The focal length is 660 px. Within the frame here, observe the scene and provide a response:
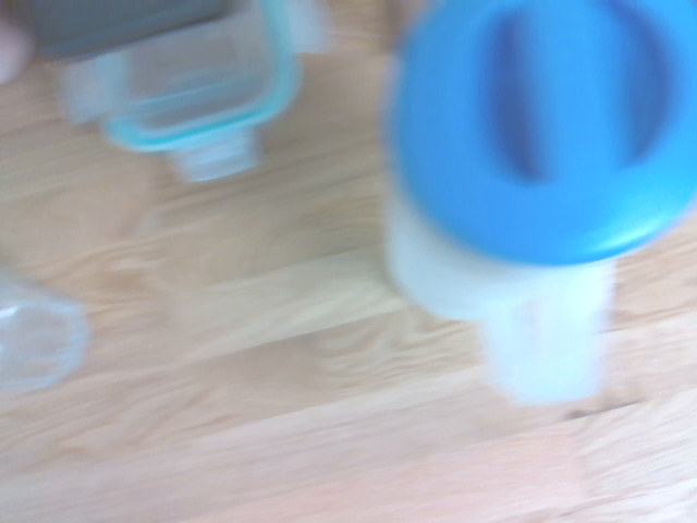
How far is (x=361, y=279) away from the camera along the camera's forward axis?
1.575ft

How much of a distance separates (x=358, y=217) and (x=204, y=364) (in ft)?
0.51

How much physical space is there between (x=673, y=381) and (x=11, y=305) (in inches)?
18.60

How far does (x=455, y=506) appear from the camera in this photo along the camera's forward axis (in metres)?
0.45

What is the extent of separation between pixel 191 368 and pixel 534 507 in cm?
25.5

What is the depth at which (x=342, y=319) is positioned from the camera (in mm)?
475

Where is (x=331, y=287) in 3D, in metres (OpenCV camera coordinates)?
(-0.013, 0.023, 0.480)

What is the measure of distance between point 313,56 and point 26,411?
13.13 inches

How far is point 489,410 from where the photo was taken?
46.2 cm

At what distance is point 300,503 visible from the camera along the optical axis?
455 mm

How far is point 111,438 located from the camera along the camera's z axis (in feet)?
1.53

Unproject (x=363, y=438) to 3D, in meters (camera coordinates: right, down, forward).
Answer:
(0.009, 0.127, 0.461)

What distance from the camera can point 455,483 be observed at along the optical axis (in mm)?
455

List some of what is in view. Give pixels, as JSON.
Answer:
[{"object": "glass", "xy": [34, 339]}]

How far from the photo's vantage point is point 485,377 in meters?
0.47
